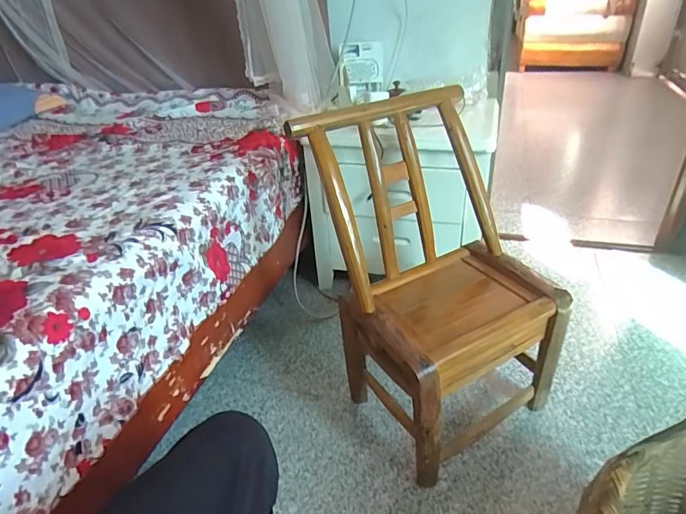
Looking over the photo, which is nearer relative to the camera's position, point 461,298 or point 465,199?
point 461,298

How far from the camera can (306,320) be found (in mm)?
1296

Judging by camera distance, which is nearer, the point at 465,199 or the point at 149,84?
the point at 465,199

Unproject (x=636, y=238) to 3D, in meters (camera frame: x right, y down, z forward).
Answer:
(1.057, -0.065, 1.591)

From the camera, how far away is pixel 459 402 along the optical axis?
101.4cm

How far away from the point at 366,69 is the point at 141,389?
3.563ft

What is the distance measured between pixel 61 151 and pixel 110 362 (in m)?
0.762

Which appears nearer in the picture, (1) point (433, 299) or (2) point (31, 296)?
(2) point (31, 296)

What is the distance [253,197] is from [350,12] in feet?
2.201

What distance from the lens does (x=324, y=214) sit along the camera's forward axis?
4.202 ft

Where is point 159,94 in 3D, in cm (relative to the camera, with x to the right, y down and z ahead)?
(-60.4, -53.5, 145.1)

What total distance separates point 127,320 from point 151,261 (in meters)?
0.100

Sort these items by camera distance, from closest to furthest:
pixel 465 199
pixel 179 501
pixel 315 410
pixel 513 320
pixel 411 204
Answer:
1. pixel 179 501
2. pixel 513 320
3. pixel 411 204
4. pixel 315 410
5. pixel 465 199

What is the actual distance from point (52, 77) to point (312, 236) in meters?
1.079

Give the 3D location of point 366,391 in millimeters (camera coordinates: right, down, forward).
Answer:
(56, 314, 1033)

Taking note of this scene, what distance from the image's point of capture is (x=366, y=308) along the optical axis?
80.4 cm

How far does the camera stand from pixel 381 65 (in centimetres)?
135.7

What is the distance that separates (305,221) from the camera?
4.453ft

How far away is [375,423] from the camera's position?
0.980 metres

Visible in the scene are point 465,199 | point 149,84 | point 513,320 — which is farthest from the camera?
point 149,84

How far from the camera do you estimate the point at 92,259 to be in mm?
689

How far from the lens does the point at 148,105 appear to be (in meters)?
1.414

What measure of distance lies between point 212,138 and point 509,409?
959 millimetres
